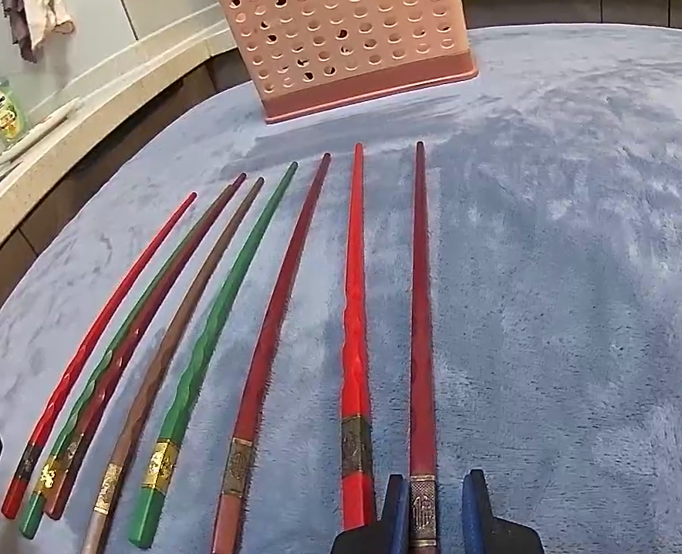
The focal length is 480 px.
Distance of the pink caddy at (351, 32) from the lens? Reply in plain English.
The pink caddy at (351, 32) has a depth from the camera of 342mm.

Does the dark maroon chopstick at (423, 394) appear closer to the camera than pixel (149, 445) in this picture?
Yep

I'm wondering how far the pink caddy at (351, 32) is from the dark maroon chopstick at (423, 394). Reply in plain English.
The dark maroon chopstick at (423, 394) and the pink caddy at (351, 32) sit about 306mm from each other.

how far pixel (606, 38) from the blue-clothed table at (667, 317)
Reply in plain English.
The Euclidean distance from pixel (606, 38) to the blue-clothed table at (667, 317) measures 394mm.

